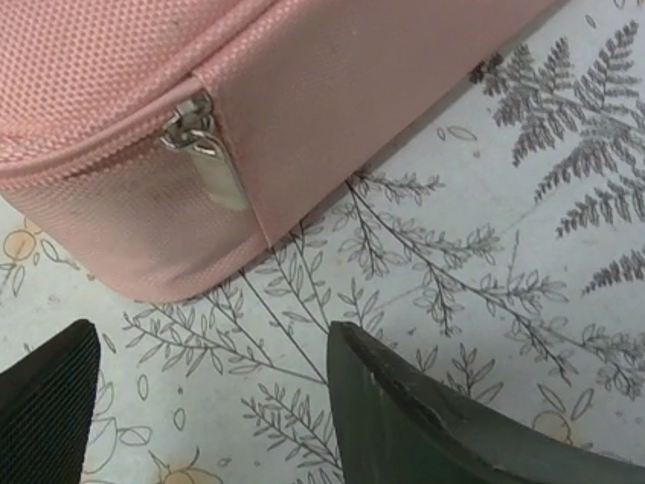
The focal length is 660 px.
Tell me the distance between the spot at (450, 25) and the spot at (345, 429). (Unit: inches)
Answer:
4.4
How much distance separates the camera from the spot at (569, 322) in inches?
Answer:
7.6
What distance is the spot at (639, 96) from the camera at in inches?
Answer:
8.5
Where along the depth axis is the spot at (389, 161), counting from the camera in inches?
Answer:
8.5
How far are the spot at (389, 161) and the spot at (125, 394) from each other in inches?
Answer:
4.3
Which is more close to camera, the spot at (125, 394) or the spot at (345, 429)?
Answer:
spot at (345, 429)
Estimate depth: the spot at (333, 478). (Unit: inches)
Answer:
7.1
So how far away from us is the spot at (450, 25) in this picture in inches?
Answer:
7.2
